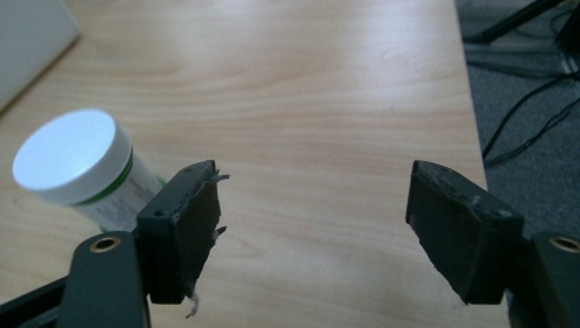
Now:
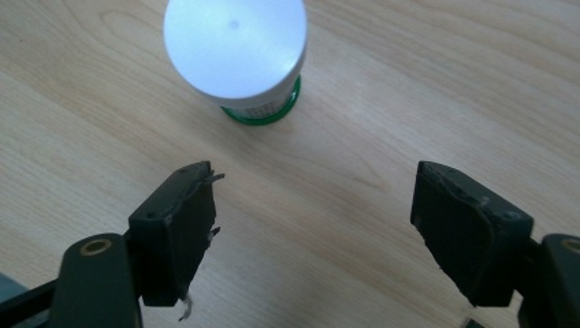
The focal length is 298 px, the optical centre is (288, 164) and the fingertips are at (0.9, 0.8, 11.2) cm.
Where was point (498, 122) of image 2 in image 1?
[340, 170]
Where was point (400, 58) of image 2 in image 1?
[247, 155]
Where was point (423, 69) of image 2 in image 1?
[267, 156]
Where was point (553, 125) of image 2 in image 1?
[384, 157]
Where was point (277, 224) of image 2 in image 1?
out of view
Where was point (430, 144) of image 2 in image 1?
[290, 204]
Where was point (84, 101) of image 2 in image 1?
out of view
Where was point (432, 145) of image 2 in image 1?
[293, 205]
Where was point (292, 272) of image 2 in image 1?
out of view
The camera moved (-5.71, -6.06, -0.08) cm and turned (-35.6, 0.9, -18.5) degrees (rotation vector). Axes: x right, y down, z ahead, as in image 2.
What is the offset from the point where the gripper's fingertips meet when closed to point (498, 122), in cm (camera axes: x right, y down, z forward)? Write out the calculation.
Same point in image 1: (340, 170)
Lens distortion: small
Without the rotation = (340, 170) rotated by (35.6, -0.9, 18.5) degrees = (373, -15)
Parallax in y = -15 - 122 = -137 px
Pixels from centre = -15 - 164 = -179 px
Depth = (focal length · move down - pixels from centre · move ahead) / parallax = (298 · (-6.06) - (-179) · (-0.08)) / (-137) = (-1805.88 - 14.32) / (-137) = -1820.2 / (-137) = 13.3 cm
Right of the camera = (x - centre x) · depth / focal length = (498 - 288) · 13.3 / 298 = 9.4 cm
Down from the camera = (y - centre y) · depth / focal length = (122 - 164) · 13.3 / 298 = -1.9 cm
From the fingertips = (right, down, depth) - fingertips = (9.4, -1.9, 13.3) - (0.9, 0.8, 11.2) = (8.5, -2.7, 2.1) cm
Between the fingers? no
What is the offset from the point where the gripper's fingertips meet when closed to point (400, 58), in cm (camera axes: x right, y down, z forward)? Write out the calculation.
Same point in image 1: (247, 155)
Lens distortion: small
Without the rotation = (247, 155) rotated by (35.6, -0.9, 18.5) degrees = (273, -79)
Parallax in y = -79 - 58 = -137 px
Pixels from centre = -79 - 164 = -243 px
Depth = (focal length · move down - pixels from centre · move ahead) / parallax = (298 · (-6.06) - (-243) · (-0.08)) / (-137) = (-1805.88 - 19.44) / (-137) = -1825.32 / (-137) = 13.3 cm
Right of the camera = (x - centre x) · depth / focal length = (400 - 288) · 13.3 / 298 = 5.0 cm
Down from the camera = (y - centre y) · depth / focal length = (58 - 164) · 13.3 / 298 = -4.7 cm
From the fingertips = (right, down, depth) - fingertips = (5.0, -4.7, 13.3) - (0.9, 0.8, 11.2) = (4.1, -5.5, 2.1) cm
Between the fingers? no
